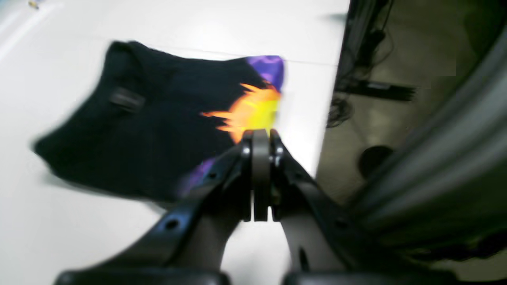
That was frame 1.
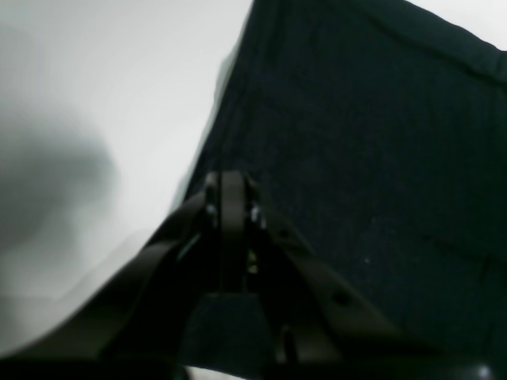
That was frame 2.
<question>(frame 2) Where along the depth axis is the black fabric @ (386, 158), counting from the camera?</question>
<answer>approximately 9.4 inches</answer>
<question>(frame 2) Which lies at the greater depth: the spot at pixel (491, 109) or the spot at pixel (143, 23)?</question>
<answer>the spot at pixel (491, 109)</answer>
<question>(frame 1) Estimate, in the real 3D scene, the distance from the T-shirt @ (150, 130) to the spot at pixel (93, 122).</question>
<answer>approximately 2.6 inches</answer>
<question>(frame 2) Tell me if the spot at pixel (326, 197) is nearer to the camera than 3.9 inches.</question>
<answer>no</answer>
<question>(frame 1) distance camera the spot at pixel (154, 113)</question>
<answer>approximately 9.6 inches</answer>
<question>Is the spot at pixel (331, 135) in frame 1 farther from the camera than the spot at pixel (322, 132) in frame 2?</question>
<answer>yes</answer>
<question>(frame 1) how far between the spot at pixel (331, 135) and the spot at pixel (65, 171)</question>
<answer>approximately 39.0 inches</answer>
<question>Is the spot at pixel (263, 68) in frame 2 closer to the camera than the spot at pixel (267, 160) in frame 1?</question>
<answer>no</answer>
